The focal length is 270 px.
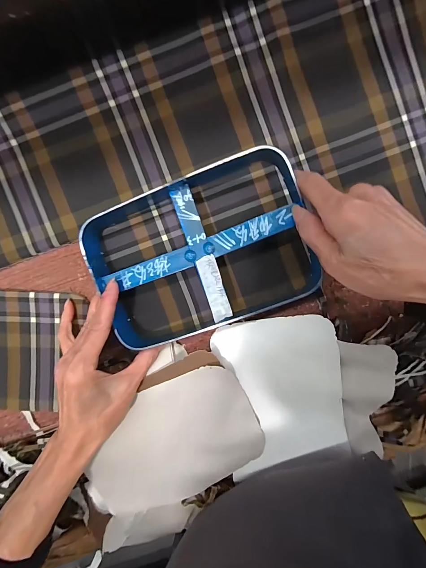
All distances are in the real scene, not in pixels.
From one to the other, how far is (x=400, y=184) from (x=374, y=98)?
0.300 feet

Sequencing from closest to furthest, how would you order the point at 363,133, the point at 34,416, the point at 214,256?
the point at 214,256 < the point at 363,133 < the point at 34,416

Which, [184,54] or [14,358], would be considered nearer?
[184,54]

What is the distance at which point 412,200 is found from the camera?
0.281 meters

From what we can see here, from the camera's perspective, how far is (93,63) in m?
0.267

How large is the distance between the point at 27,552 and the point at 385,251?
0.356m

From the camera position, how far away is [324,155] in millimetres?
278

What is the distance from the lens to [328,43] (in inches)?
10.65

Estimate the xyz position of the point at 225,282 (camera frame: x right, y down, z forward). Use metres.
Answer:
(0.014, -0.001, 0.290)

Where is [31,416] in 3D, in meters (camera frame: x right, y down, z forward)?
(-0.209, 0.152, 0.310)

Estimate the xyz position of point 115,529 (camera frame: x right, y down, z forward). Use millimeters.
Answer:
(-108, 272, 300)

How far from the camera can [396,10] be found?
0.267 meters

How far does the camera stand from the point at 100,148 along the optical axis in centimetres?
28.2

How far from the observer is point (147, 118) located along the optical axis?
280 mm

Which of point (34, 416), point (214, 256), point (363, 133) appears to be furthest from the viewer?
point (34, 416)

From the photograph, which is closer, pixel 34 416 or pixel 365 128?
pixel 365 128

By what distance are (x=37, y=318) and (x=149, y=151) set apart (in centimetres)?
21.7

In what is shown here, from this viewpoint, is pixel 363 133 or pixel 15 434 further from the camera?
pixel 15 434

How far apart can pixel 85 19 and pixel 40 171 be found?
0.148m

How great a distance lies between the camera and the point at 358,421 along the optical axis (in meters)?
0.312

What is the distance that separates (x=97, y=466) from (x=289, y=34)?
49.7 centimetres

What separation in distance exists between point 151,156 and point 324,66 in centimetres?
19.8

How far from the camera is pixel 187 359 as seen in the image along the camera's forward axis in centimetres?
27.5
